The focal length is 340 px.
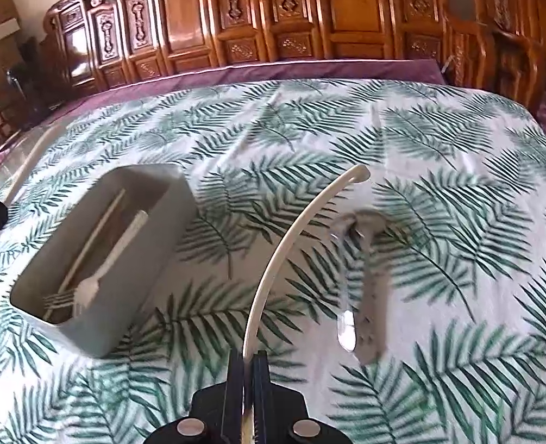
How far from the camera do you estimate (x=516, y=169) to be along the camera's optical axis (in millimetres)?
353

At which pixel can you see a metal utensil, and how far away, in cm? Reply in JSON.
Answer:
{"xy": [370, 280], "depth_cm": 26.2}

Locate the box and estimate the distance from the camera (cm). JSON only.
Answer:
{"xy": [141, 271], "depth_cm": 27.4}

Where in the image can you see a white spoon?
[280, 251]

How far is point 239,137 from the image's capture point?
1.589ft

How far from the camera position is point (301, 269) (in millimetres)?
281

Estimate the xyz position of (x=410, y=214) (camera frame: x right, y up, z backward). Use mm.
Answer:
(136, 11, -313)

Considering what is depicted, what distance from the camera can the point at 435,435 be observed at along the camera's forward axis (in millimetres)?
162

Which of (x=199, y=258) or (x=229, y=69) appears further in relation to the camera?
(x=229, y=69)

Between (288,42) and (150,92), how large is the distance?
1.859 feet

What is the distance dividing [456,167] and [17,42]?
93.40 inches

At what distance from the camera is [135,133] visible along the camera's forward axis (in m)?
0.594

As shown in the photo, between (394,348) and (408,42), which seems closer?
(394,348)

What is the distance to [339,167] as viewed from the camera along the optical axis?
388 mm

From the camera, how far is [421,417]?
0.173 m

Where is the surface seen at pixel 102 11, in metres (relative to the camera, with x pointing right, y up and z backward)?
(-0.815, 1.129, -1.305)

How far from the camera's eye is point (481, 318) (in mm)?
218

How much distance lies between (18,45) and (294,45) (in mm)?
1727

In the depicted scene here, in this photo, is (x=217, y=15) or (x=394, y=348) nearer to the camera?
(x=394, y=348)

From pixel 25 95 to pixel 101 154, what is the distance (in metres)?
1.477
